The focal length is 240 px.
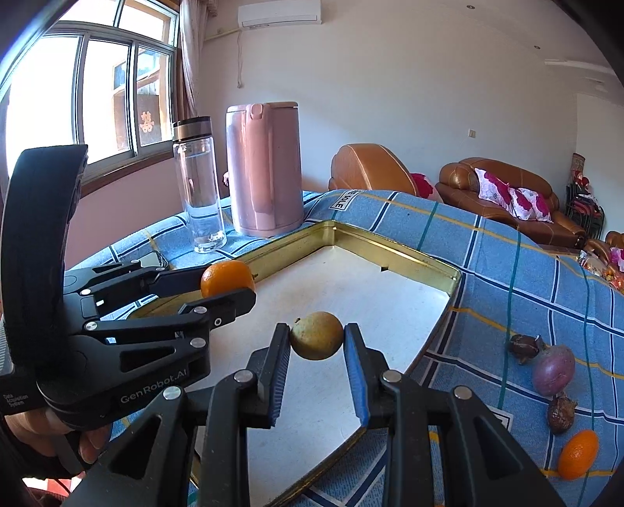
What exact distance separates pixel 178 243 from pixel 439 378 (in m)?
0.437

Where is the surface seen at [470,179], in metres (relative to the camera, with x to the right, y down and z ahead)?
(1.534, -0.884, 1.886)

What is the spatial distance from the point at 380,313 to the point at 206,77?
2.734 metres

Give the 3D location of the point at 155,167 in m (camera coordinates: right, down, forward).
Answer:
(-1.126, -0.715, 1.308)

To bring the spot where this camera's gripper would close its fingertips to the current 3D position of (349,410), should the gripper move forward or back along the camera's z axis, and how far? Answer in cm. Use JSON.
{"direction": "forward", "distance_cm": 2.4}

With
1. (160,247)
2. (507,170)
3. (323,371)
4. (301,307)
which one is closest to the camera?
(323,371)

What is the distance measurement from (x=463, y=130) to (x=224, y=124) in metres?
2.577

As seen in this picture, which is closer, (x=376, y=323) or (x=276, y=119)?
(x=376, y=323)

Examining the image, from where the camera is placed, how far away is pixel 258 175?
297 mm

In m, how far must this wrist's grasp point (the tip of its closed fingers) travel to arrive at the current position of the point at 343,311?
0.116

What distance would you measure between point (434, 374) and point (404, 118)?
8.390 ft

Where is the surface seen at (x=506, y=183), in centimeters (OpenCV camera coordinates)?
(210.8, -94.0, 189.1)

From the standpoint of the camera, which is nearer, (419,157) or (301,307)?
(301,307)

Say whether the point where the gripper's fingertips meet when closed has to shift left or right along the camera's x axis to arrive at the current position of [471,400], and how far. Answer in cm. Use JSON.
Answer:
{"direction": "right", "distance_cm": 5.0}

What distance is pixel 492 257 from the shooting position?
28.0cm

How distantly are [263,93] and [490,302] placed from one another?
2498mm

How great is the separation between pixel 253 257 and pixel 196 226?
0.158 metres

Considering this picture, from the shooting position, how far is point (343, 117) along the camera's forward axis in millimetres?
2012

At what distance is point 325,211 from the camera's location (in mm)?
423

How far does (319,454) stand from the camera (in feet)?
0.407

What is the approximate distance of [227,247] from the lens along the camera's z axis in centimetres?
37.9

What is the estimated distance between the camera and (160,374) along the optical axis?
0.073m

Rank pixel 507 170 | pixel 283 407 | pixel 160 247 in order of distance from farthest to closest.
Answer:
pixel 507 170 > pixel 160 247 > pixel 283 407

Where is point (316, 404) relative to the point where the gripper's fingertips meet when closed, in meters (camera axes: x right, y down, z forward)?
(0.000, 0.065, 0.029)

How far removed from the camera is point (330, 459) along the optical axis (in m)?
0.090

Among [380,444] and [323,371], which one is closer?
[380,444]

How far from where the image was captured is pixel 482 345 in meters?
0.195
